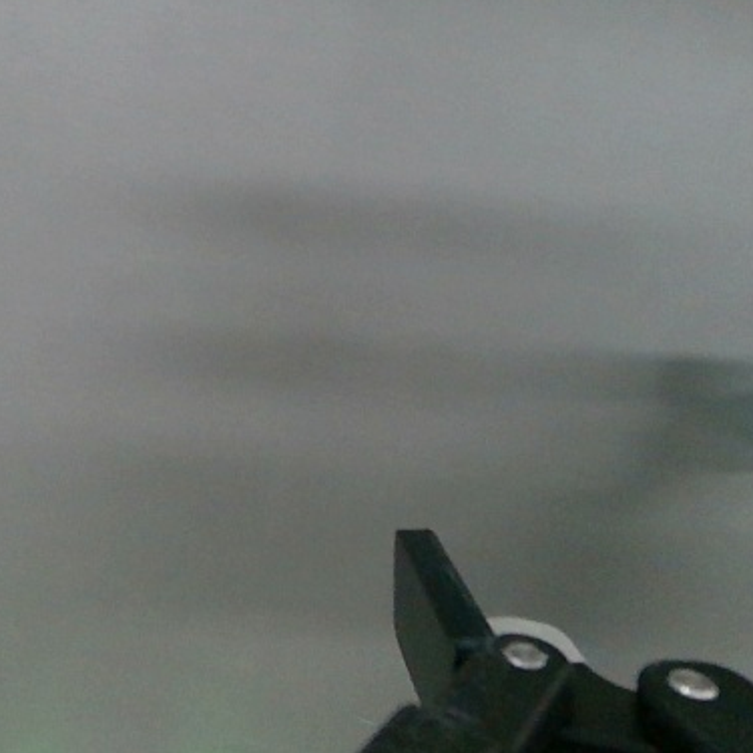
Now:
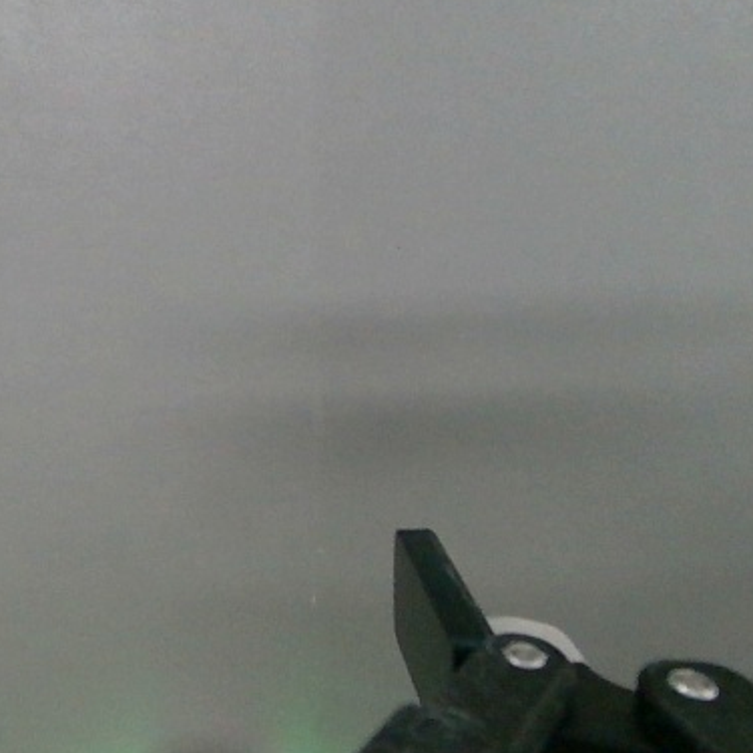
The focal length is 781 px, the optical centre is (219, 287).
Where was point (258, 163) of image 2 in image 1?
[245, 210]
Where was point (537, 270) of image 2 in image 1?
[531, 361]
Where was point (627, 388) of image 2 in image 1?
[599, 488]
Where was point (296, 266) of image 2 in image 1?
[272, 327]
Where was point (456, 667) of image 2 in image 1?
on the gripper
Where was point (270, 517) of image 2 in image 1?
[206, 579]
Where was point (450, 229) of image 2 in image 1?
[447, 308]
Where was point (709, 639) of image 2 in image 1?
hidden
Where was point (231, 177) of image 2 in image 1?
[213, 222]
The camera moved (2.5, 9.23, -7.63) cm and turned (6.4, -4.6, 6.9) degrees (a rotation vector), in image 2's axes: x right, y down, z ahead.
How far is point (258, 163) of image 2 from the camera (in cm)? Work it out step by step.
Match in image 1: (245, 210)
Lens distortion: small
With the camera's turn undone = (245, 210) rotated by (-6.4, 4.6, -6.9) degrees = (303, 291)
Parallax in y = 291 - 163 = 128 px
Pixels from centre = 291 - 287 = 4 px
Depth = (focal length * move down - pixels from centre * move ahead) / parallax = (781 * 9.23 - 4 * (-7.63)) / 128 = (7208.63 - (-30.52)) / 128 = 7239.15 / 128 = 56.6 cm
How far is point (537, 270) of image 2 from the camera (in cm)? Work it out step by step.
Match in image 1: (531, 361)
Lens distortion: small
With the camera's turn undone = (531, 361) rotated by (-6.4, 4.6, -6.9) degrees = (624, 410)
Parallax in y = 410 - 270 = 140 px
Pixels from centre = 410 - 287 = 123 px
Depth = (focal length * move down - pixels from centre * move ahead) / parallax = (781 * 9.23 - 123 * (-7.63)) / 140 = (7208.63 - (-938.49)) / 140 = 8147.12 / 140 = 58.2 cm
